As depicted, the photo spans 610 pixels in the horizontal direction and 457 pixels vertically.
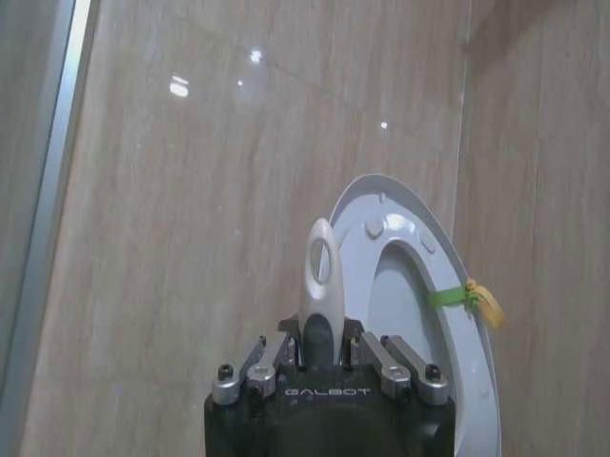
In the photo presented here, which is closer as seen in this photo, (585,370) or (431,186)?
(585,370)

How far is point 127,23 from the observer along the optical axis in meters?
0.608

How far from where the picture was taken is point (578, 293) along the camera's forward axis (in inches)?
28.88

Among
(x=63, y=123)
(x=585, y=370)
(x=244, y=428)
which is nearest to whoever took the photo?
(x=244, y=428)

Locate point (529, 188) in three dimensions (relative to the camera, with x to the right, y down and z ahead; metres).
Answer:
(0.617, -0.097, 0.859)

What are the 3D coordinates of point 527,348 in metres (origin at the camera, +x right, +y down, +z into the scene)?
(0.576, 0.227, 0.810)

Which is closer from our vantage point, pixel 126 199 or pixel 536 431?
pixel 126 199

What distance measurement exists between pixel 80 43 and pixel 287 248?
492mm

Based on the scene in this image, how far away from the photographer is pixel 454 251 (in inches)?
25.11

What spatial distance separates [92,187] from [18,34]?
0.194 meters

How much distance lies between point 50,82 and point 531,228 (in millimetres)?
1118

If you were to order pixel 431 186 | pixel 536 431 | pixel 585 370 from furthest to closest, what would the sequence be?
pixel 431 186 > pixel 536 431 > pixel 585 370

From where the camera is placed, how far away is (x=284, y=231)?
2.368 ft

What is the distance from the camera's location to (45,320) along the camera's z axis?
50.4 centimetres

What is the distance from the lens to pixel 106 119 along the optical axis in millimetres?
574

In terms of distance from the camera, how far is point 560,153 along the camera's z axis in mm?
802

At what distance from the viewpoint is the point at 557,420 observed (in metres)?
0.735

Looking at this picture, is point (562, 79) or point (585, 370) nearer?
point (585, 370)

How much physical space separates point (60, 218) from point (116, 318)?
0.159 m

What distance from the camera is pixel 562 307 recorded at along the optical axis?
2.482 feet

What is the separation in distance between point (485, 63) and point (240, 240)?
3.010 feet

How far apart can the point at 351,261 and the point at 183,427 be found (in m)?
0.392

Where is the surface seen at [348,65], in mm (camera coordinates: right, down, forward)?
(111, -351, 858)
